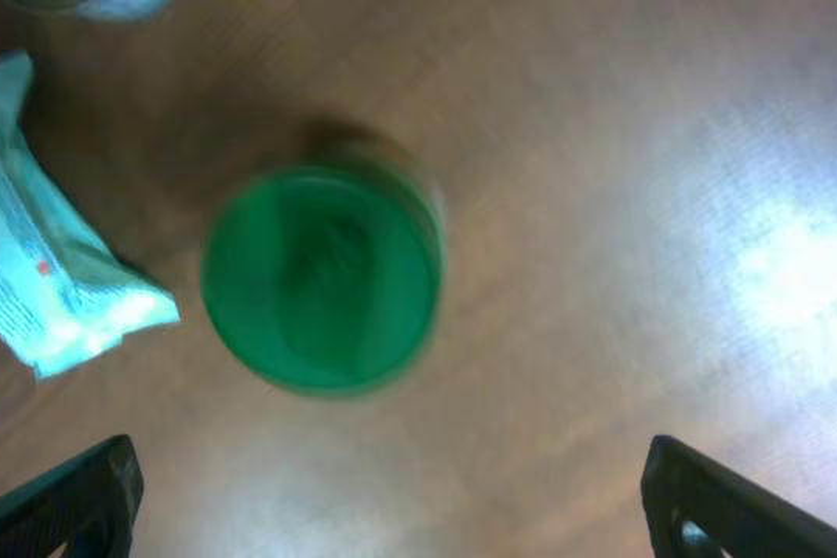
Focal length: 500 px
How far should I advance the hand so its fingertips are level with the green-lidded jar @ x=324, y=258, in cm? 4.9 cm forward.
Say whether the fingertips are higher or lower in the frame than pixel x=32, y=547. In the frame, the fingertips appear higher than pixel x=32, y=547.
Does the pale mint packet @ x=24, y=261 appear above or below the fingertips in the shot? The pale mint packet @ x=24, y=261 appears above the fingertips in the shot.
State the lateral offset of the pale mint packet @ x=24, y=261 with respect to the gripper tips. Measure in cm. 14.8 cm to the left, roughly.
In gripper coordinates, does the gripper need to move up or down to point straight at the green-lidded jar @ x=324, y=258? It's up.
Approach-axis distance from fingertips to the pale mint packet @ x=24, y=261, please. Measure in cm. Something like 11.0 cm.
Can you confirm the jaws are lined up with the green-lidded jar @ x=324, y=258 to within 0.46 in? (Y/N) N.
